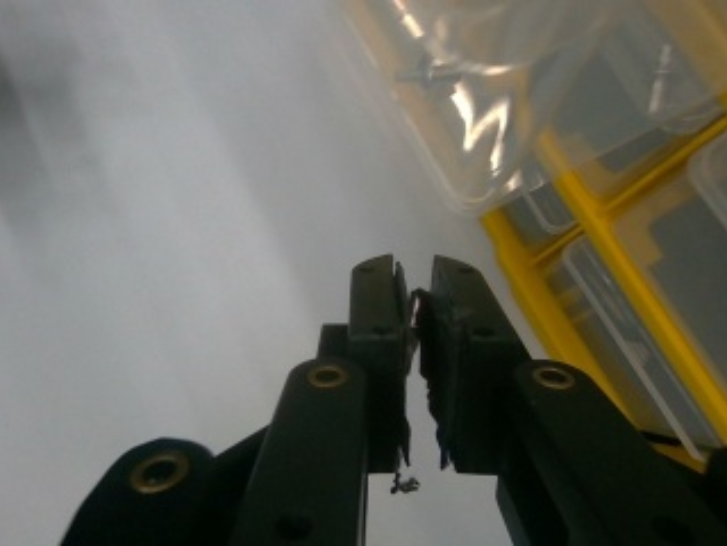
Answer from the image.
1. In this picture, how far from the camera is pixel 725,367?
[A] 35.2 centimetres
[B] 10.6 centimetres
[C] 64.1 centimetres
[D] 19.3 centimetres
D
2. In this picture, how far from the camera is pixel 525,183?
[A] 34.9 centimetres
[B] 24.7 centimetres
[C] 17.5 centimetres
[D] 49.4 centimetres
B
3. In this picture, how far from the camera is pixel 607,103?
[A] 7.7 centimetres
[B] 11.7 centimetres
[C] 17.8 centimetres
C
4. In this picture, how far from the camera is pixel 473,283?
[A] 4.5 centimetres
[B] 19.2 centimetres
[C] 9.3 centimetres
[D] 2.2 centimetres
C
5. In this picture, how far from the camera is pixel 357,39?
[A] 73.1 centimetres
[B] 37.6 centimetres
B
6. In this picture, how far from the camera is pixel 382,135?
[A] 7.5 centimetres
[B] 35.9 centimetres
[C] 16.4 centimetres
B
